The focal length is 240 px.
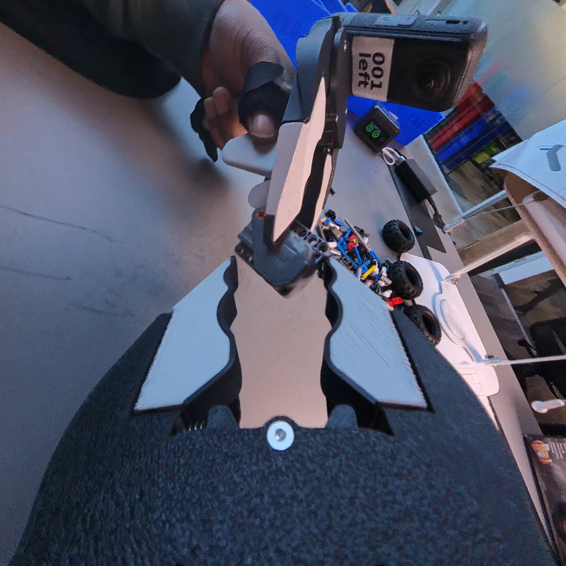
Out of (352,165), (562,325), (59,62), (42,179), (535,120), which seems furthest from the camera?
(535,120)

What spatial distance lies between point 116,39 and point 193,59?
0.309 ft

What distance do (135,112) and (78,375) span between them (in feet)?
0.749

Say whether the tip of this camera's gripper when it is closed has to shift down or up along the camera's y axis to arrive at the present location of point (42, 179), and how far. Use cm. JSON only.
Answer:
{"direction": "up", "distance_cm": 5.4}

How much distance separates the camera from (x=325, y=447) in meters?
0.050

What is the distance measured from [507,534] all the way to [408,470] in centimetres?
1.8

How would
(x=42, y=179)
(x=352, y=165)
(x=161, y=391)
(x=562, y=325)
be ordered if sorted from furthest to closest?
1. (x=562, y=325)
2. (x=352, y=165)
3. (x=42, y=179)
4. (x=161, y=391)

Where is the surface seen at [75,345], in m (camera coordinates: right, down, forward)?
(-0.115, 0.034, 0.132)

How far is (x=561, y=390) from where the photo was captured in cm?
148.4

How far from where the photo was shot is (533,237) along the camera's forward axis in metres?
0.277

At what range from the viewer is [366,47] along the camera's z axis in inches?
6.42

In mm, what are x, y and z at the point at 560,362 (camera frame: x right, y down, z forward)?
(1830, 524, 1568)

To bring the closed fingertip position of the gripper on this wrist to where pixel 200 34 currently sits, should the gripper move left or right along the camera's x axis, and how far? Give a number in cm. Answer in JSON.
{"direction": "left", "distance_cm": 6.1}

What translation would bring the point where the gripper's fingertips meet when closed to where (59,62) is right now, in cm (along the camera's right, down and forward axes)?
(-18.6, -16.9, 4.5)

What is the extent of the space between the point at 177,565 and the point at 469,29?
245mm

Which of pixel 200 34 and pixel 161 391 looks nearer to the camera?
pixel 161 391

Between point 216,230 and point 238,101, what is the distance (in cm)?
10.3

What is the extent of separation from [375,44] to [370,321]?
19.0 centimetres

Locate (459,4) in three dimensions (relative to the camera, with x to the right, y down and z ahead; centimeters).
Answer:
(300.7, -474.0, 404.7)

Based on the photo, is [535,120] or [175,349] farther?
[535,120]

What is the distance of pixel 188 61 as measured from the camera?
0.626 feet

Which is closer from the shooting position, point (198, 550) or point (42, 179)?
point (198, 550)

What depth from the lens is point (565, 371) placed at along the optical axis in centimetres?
152.4

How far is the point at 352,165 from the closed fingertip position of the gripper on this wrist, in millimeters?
372

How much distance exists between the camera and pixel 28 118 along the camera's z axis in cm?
16.7

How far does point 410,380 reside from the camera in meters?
0.068

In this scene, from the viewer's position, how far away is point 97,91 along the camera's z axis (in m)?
0.206
